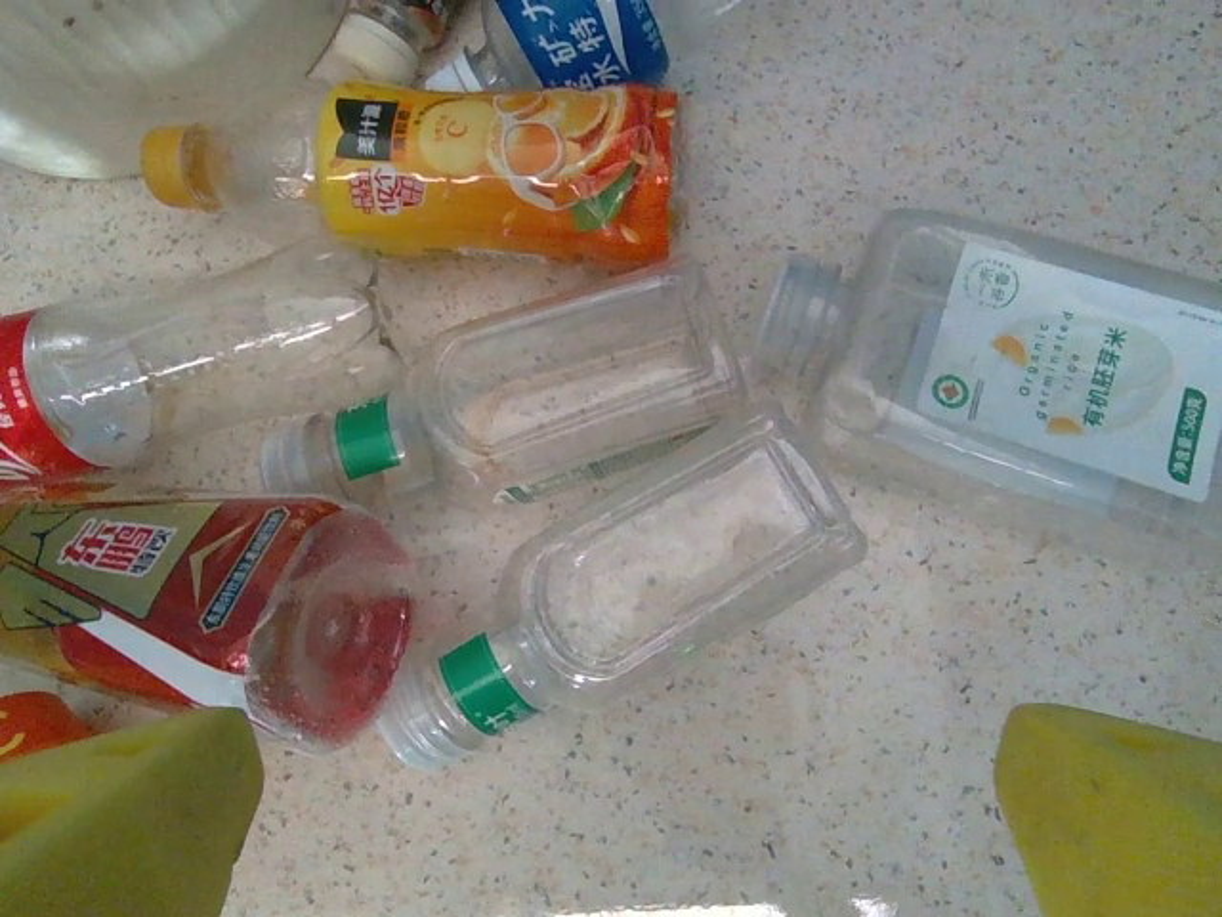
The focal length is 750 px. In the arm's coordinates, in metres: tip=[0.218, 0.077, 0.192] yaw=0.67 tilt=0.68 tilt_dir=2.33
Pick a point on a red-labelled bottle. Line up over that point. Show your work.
Red-labelled bottle: pixel (212, 593)
Going straight down, the gripper lands at: (656, 682)
Gap right in the picture ≈ -0.115 m
Gap up in the picture ≈ 0.024 m
Picture right, in the arm's axes = (cos(yaw), sin(yaw)) = (cos(0.67), sin(0.67)) = (0.784, 0.621)
Picture up, in the arm's axes = (-sin(yaw), cos(yaw)) = (-0.621, 0.784)
Move = gap right × picture right + gap up × picture up = -0.115 × (0.784, 0.621) + 0.024 × (-0.621, 0.784) = (-0.105, -0.053) m
Target = tip + move = (0.218, 0.077) + (-0.105, -0.053) = (0.113, 0.024) m
Distance to move = √((-0.105)² + (-0.053)²) = 0.118 m
Lined up before moving (within 0.02 m)? 0.118 ≥ 0.02, so no
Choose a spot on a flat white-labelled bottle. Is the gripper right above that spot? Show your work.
Flat white-labelled bottle: pixel (1033, 383)
Going straight down, the gripper lands at: (656, 682)
Gap right in the picture ≈ 0.118 m
Gap up in the picture ≈ 0.086 m
Picture right, in the arm's axes = (cos(yaw), sin(yaw)) = (cos(0.67), sin(0.67)) = (0.784, 0.621)
Picture up, in the arm's axes = (-sin(yaw), cos(yaw)) = (-0.621, 0.784)
Move = gap right × picture right + gap up × picture up = 0.118 × (0.784, 0.621) + 0.086 × (-0.621, 0.784) = (0.039, 0.141) m
Target = tip + move = (0.218, 0.077) + (0.039, 0.141) = (0.257, 0.218) m
Distance to move = √(0.039² + 0.141²) = 0.146 m
Lined up (within 0.02 m)? 0.146 ≥ 0.02, so no
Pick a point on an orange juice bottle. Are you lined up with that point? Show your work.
Orange juice bottle: pixel (497, 172)
Going straight down, the gripper lands at: (656, 682)
Gap right in the picture ≈ -0.048 m
Gap up in the picture ≈ 0.165 m
Picture right, in the arm's axes = (cos(yaw), sin(yaw)) = (cos(0.67), sin(0.67)) = (0.784, 0.621)
Picture up, in the arm's axes = (-sin(yaw), cos(yaw)) = (-0.621, 0.784)
Move = gap right × picture right + gap up × picture up = -0.048 × (0.784, 0.621) + 0.165 × (-0.621, 0.784) = (-0.140, 0.100) m
Target = tip + move = (0.218, 0.077) + (-0.140, 0.100) = (0.078, 0.177) m
Distance to move = √((-0.140)² + 0.100²) = 0.172 m
Lined up (within 0.02 m)? 0.172 ≥ 0.02, so no
